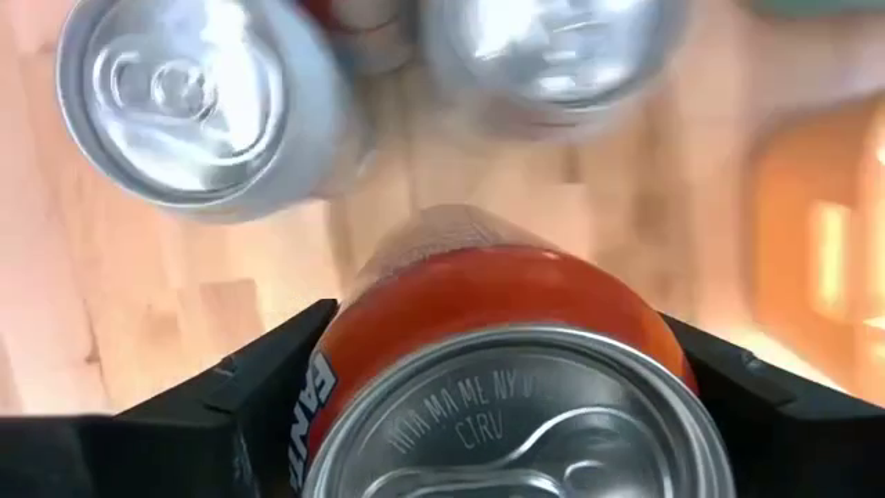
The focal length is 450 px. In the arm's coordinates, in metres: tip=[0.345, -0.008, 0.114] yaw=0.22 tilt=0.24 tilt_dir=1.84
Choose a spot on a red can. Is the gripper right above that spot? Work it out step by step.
Red can: at (495, 357)
Going straight down, the gripper lands at: (483, 323)
Error right in the image: about -0.003 m
Error up in the image: about 0.010 m, after correcting for the viewing angle (in raw pixels, the point is below the landing spot)
Image right, in the arm's axes = (cos(yaw), sin(yaw)) = (cos(0.22), sin(0.22)) = (0.976, 0.218)
Image up, in the arm's axes = (-sin(yaw), cos(yaw)) = (-0.218, 0.976)
Move = error right * image right + error up * image up = -0.003 * (0.976, 0.218) + 0.010 * (-0.218, 0.976) = (-0.005, 0.009) m
Target = tip + move = (0.345, -0.008) + (-0.005, 0.009) = (0.340, 0.001) m
Length of the move = sqrt((-0.005)^2 + 0.009^2) = 0.010 m
Lined up (within 0.02 m)? 0.010 < 0.02, so yes
